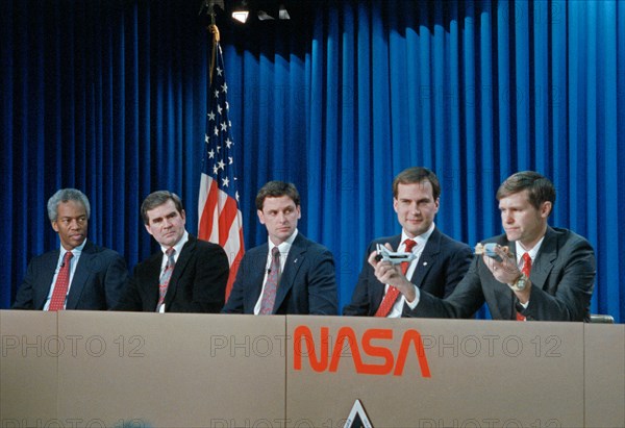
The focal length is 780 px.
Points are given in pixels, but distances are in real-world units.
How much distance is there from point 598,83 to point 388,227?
180 cm

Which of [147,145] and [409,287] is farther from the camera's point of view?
[147,145]

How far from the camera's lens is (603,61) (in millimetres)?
5164

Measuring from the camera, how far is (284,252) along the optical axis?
3.73m

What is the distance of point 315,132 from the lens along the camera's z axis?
20.2 ft

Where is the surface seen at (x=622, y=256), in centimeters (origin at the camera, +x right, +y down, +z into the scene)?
(201, 28, 508)

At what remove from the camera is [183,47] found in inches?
253

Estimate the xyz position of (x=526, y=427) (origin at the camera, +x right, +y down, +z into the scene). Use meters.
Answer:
(0.60, 0.60, 2.19)

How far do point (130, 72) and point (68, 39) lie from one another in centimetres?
59

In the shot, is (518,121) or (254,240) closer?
(518,121)

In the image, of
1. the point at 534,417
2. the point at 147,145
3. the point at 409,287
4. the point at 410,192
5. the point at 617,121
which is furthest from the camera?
the point at 147,145

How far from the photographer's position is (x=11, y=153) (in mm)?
5117

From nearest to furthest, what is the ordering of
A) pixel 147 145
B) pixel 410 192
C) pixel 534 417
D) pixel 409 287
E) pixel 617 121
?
1. pixel 534 417
2. pixel 409 287
3. pixel 410 192
4. pixel 617 121
5. pixel 147 145

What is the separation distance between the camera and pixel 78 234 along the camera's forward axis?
4145 millimetres

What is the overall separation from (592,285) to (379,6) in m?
3.61

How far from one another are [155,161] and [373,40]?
195 cm

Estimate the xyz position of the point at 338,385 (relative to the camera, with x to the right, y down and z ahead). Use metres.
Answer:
(0.08, 0.52, 2.37)

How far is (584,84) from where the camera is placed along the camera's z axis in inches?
205

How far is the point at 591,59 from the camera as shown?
5.16 metres

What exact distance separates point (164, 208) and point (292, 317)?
5.51 feet

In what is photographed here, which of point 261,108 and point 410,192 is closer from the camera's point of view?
point 410,192

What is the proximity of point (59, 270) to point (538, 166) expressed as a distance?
3185mm

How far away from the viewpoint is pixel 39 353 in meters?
2.67
